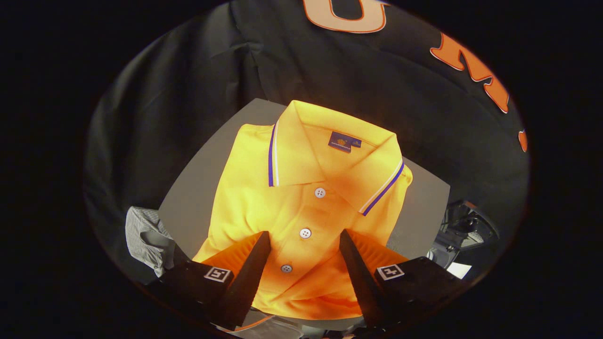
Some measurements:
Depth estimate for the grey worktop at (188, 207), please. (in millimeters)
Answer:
Close to 230 millimeters.
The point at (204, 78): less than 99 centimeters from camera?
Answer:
Yes
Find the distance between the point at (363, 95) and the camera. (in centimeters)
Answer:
It's 57.2 centimeters away.
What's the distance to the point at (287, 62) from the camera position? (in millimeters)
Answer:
566 millimeters or so.
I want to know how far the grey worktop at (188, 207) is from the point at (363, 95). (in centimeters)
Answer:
Around 77.4 centimeters.
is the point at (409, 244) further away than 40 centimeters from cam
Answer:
No
